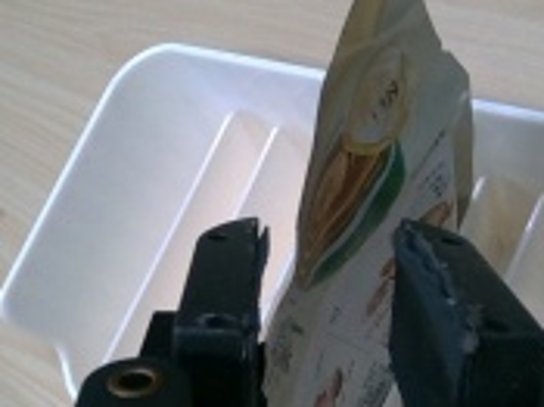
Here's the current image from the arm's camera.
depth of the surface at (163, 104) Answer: 0.276 meters
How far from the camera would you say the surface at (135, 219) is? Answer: 0.283 meters
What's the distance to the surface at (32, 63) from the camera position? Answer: 0.460 meters
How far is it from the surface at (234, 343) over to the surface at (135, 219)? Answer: 0.217 meters
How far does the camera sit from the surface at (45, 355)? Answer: 0.354 meters
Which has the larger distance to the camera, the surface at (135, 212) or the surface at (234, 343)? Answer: the surface at (135, 212)
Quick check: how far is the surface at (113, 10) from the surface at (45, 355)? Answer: 0.224 meters
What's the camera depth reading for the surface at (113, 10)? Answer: 0.440 meters
